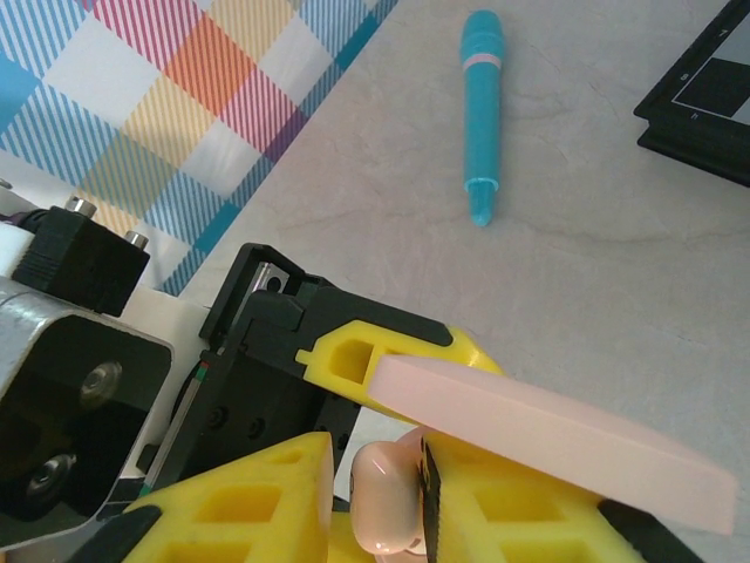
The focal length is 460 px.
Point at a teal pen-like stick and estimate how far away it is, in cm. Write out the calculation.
Pixel: (481, 112)
Edge pixels: (464, 117), (499, 117)
Span in the image = 499 − 464 = 35 px
True span ≈ 3.3 cm
Depth = focal length × true span / span in the image = 460 × 3.3 / 35 = 43.4 cm
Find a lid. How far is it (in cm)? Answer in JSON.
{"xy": [551, 440], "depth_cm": 6.3}
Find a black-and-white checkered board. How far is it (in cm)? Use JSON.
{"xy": [703, 106], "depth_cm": 32.1}
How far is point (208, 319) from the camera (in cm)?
13.8
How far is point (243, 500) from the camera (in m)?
0.070
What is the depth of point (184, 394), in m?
0.134
